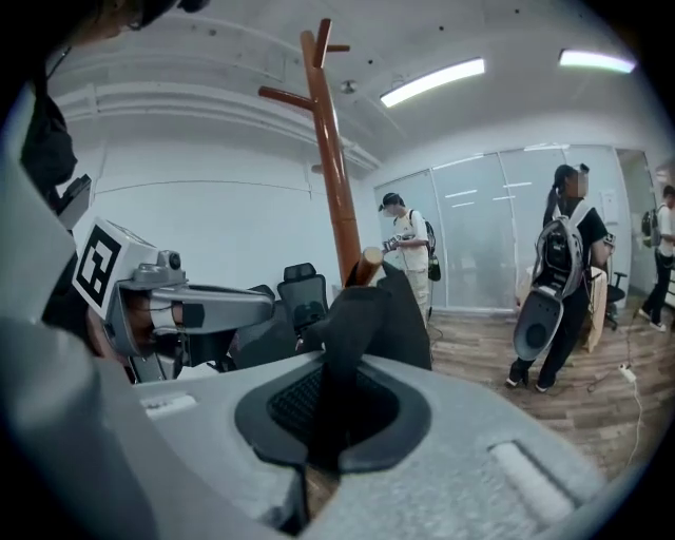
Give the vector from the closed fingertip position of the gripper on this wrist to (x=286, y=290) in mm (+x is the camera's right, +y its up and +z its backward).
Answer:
(-527, -154, -1457)

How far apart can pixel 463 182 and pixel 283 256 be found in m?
2.683

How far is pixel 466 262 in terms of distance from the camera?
2.027 m

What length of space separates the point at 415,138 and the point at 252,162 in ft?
8.095

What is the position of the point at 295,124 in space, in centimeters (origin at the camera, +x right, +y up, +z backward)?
(-49.3, 165.8, -141.2)

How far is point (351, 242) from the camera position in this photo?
0.586 feet

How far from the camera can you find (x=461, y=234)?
6.561 ft

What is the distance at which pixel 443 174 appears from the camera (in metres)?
1.946

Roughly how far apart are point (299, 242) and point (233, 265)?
813mm

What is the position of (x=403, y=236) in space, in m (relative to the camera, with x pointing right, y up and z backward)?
(0.692, 0.360, -1.627)

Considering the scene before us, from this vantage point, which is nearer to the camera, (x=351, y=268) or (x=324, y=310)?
(x=351, y=268)

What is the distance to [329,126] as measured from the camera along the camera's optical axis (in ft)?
0.527

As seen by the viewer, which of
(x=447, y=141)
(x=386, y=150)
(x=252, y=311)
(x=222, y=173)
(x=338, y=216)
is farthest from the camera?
(x=386, y=150)

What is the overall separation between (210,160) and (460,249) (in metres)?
3.364

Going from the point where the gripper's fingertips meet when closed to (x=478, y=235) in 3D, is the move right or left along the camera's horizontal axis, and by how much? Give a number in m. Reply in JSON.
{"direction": "right", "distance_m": 2.002}

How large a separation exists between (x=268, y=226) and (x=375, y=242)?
1.942 metres

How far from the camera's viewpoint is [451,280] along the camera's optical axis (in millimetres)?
2234

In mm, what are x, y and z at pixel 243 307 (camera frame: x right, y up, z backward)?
(-74, -29, -111)

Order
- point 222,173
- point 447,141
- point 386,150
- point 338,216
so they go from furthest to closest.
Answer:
point 386,150 > point 447,141 > point 222,173 > point 338,216

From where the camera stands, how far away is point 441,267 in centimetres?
231.2

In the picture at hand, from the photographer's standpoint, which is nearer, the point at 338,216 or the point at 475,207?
the point at 338,216

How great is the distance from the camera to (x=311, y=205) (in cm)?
207.3

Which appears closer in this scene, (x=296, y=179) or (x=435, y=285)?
(x=296, y=179)

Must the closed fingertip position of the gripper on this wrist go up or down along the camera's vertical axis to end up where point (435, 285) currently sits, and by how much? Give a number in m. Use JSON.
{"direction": "down", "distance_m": 0.202}

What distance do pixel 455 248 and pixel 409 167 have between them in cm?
150.3

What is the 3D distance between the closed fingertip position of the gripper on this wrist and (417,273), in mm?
1705

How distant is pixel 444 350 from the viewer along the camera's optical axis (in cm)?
144.4
